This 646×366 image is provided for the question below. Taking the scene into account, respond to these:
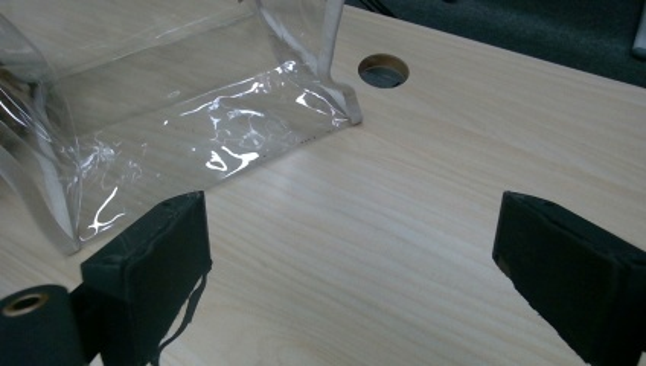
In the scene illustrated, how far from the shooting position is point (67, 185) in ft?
0.866

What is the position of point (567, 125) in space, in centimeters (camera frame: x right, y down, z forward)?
(21.5, -5.0, 28.8)

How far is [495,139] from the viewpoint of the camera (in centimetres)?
28.1

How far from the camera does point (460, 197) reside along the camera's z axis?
25.4cm

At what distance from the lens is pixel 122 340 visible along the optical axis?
0.196ft

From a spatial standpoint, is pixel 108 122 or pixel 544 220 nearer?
pixel 544 220

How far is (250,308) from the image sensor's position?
0.705ft

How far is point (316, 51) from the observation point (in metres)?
0.342

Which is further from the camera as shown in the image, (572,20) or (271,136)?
(572,20)

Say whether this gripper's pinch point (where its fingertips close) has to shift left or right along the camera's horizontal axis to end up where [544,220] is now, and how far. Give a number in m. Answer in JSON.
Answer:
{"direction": "right", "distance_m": 0.042}

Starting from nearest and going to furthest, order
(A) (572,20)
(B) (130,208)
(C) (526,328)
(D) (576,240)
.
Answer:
1. (D) (576,240)
2. (C) (526,328)
3. (B) (130,208)
4. (A) (572,20)

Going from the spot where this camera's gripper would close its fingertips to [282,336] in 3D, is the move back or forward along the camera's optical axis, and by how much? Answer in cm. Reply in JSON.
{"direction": "forward", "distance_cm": 9.4}

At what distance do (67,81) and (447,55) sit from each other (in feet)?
1.250

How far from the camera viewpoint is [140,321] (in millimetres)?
61

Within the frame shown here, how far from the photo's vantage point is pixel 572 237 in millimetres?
68

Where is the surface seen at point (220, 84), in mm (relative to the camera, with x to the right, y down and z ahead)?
(-99, -95, 320)

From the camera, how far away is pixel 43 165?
27.5 centimetres

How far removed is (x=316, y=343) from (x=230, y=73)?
0.256 metres

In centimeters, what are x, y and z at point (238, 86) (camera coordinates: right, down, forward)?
(-8.1, -9.3, 31.8)

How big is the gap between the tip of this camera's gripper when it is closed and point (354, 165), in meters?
0.160

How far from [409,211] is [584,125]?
18.3cm

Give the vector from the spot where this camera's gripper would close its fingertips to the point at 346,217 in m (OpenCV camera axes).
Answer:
(0.009, 0.019, 0.135)

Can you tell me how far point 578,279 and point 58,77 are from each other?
16.89 inches

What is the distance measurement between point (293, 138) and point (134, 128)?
5.60 inches

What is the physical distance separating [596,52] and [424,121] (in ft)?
4.701

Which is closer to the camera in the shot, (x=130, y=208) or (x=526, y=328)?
(x=526, y=328)

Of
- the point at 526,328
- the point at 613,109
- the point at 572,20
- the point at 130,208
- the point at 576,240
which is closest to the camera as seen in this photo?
the point at 576,240
